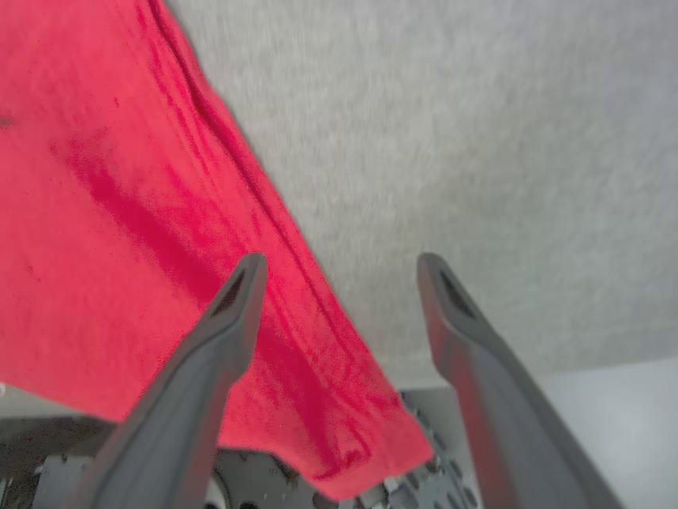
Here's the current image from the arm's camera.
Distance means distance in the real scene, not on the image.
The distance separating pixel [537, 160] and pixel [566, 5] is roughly 49 mm.
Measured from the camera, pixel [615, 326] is 144 mm away.
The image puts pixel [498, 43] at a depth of 126 mm.
